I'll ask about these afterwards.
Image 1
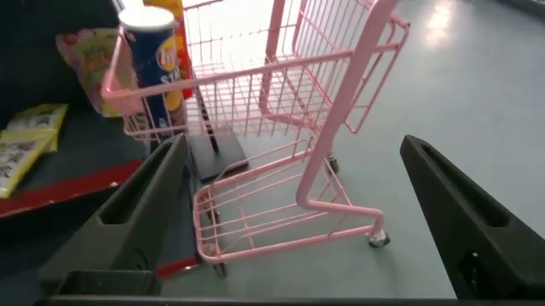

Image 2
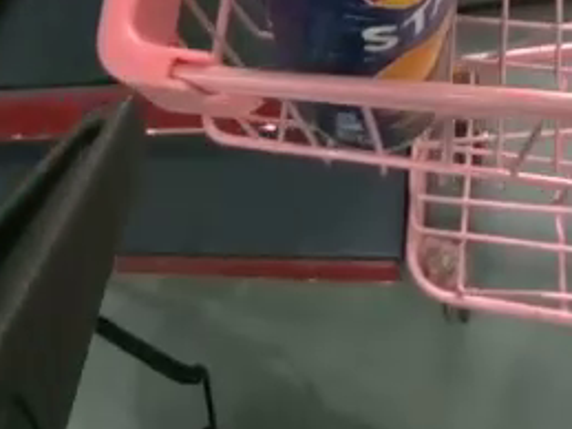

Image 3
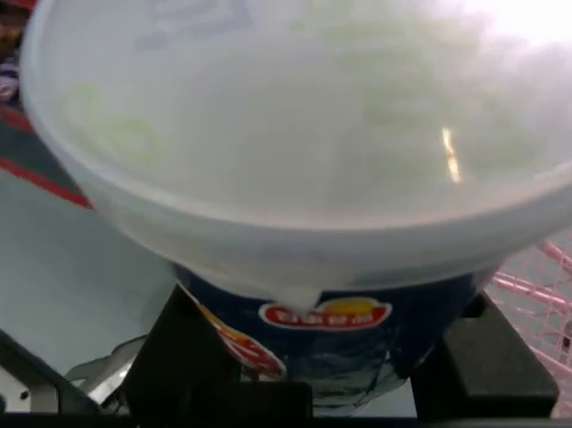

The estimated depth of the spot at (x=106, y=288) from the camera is 1.21 m.
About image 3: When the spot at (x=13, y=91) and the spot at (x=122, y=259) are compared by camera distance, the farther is the spot at (x=122, y=259).
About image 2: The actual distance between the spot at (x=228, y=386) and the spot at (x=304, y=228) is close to 0.24 m.
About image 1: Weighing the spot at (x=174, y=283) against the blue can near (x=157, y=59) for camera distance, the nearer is the blue can near (x=157, y=59).
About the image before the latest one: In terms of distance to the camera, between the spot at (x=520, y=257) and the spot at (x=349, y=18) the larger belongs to the spot at (x=520, y=257).
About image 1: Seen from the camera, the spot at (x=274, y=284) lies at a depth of 0.91 m.
